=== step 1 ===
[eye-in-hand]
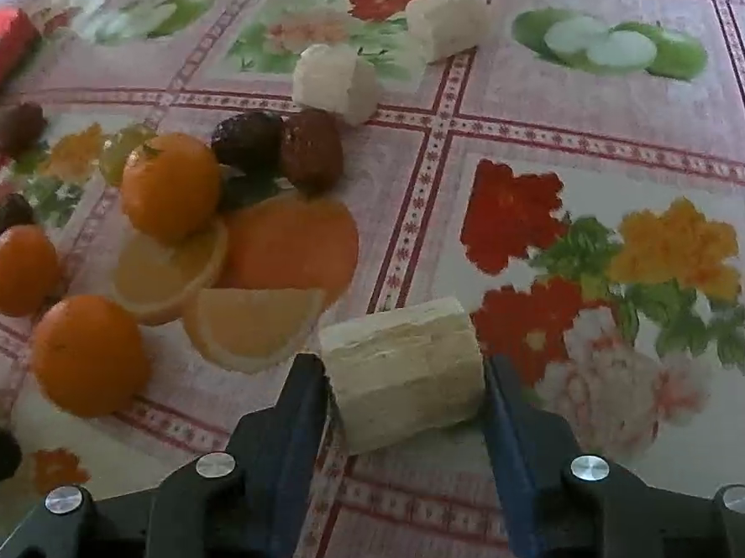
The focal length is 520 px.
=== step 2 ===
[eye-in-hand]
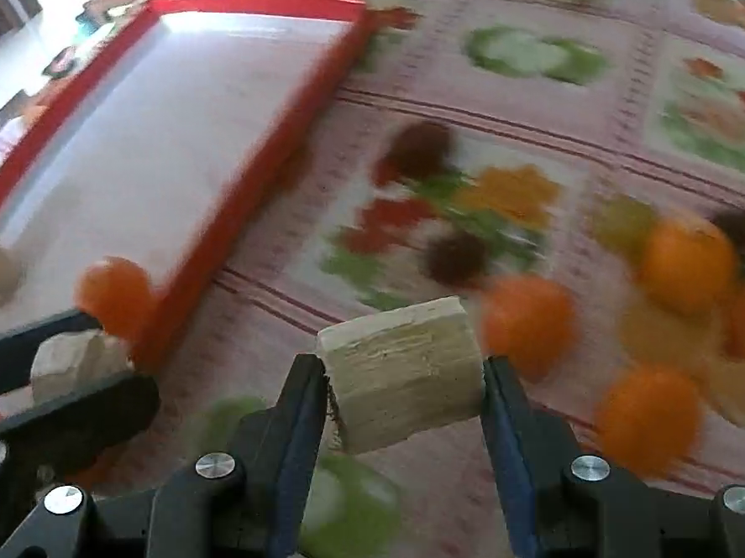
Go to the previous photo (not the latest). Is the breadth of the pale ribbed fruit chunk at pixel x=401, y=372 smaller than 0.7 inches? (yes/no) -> no
